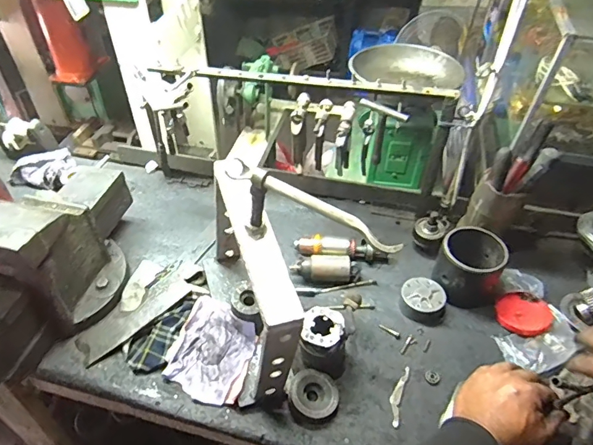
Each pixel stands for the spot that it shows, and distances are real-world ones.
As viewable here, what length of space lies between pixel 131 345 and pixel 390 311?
0.499 meters

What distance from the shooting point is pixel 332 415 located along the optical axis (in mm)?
731

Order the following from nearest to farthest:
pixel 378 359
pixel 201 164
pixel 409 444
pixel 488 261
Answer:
pixel 409 444, pixel 378 359, pixel 488 261, pixel 201 164

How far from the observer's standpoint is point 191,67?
51.64 inches

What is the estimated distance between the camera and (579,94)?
0.889m

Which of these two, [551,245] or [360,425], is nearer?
[360,425]

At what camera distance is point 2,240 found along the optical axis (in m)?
0.628

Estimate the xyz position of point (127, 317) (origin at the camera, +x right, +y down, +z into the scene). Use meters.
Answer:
(-0.326, 0.183, 0.823)

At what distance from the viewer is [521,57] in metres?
1.085

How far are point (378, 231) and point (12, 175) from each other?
37.38 inches

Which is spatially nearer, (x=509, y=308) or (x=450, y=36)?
(x=509, y=308)

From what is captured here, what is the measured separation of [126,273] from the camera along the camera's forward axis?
2.968 ft

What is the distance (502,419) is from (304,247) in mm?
471

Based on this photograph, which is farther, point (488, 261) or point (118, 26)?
point (118, 26)

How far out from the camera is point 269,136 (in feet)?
4.541

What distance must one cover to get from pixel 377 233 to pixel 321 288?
0.694 ft

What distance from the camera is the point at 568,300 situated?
884 millimetres

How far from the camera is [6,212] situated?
69.3 cm

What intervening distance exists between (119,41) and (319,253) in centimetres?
69.8

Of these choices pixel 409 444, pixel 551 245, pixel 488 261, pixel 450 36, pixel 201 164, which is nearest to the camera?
pixel 409 444

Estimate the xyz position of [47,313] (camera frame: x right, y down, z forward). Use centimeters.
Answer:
(-45.4, 16.6, 76.4)

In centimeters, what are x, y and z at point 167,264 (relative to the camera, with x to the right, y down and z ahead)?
(-28.3, 9.3, 94.4)

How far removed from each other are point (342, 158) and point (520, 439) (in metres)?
0.537
